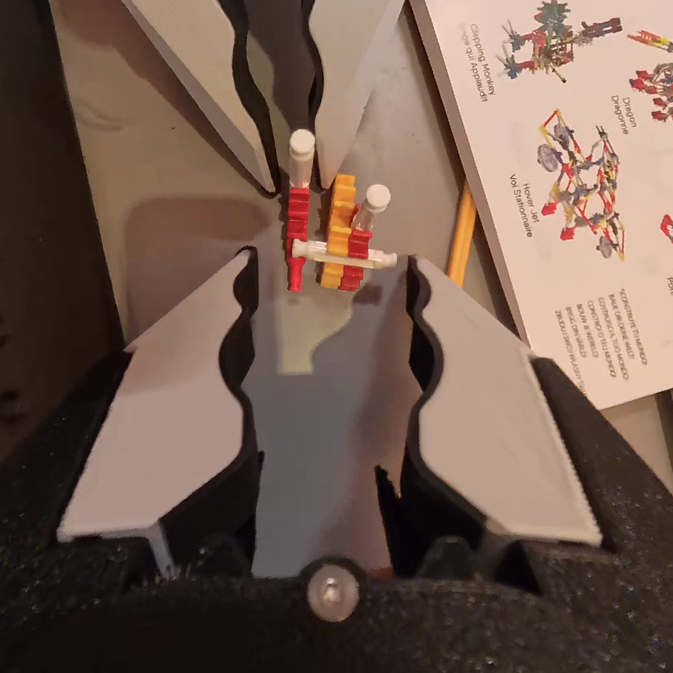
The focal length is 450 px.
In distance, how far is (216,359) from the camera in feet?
0.300

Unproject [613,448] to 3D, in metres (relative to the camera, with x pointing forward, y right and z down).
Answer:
(0.075, 0.046, 0.018)

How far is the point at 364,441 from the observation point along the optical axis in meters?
0.154

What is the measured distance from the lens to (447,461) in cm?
7.3

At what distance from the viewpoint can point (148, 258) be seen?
0.148 meters

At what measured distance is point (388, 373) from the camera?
15.6 cm

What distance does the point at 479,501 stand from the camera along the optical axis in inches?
2.66

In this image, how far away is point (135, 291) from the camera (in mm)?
148

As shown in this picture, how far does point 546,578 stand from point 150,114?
16.5 centimetres

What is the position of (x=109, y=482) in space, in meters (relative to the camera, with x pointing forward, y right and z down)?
(0.069, -0.034, 0.022)

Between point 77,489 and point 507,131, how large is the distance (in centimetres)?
15.2

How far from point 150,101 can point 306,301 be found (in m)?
0.086

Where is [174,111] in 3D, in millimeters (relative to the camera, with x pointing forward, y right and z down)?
(149, -55, -77)

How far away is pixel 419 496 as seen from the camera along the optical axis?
0.076m

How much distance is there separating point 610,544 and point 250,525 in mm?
112

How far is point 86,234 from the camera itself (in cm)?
13.9
